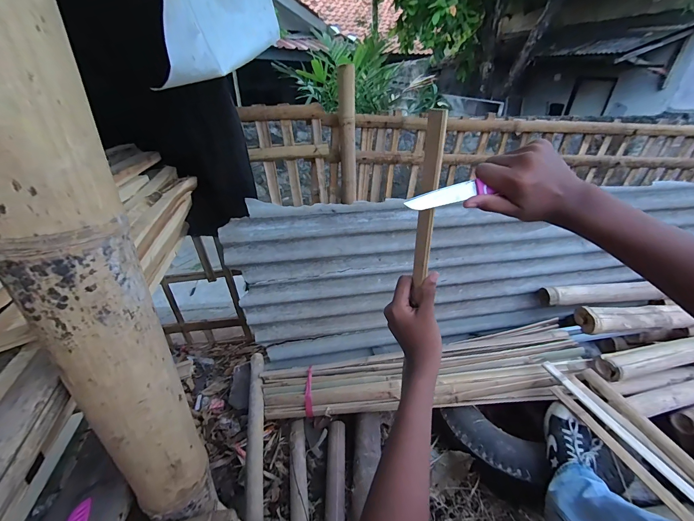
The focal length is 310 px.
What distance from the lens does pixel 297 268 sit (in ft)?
3.376

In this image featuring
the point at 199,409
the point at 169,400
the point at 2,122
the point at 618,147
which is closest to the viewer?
the point at 2,122

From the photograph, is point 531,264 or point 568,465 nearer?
point 568,465

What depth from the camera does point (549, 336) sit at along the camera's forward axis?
0.959m

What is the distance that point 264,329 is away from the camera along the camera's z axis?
1076mm

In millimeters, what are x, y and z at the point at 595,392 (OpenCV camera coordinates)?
(639, 340, 796)

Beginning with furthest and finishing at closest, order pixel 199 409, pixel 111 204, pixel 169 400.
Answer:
pixel 199 409 > pixel 169 400 > pixel 111 204

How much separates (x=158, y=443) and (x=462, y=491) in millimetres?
837

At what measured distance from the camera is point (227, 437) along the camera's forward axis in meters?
1.004

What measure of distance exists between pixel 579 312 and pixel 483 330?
0.335 metres

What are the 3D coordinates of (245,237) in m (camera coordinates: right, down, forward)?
(-0.315, -0.071, 0.958)

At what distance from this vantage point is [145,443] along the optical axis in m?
0.325

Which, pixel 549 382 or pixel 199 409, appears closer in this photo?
pixel 549 382

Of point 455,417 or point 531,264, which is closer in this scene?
point 455,417

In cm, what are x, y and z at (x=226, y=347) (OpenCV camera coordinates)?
(-51.9, 37.1, 132.6)

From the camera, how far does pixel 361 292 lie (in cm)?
108.0

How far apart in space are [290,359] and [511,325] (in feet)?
2.819

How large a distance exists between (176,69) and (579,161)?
138.9 cm

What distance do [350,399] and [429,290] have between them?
67.8cm

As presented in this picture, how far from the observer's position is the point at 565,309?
3.800 feet

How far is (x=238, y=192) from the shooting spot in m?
0.958

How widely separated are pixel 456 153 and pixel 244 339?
1159 millimetres

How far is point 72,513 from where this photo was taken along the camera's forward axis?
1.167 feet
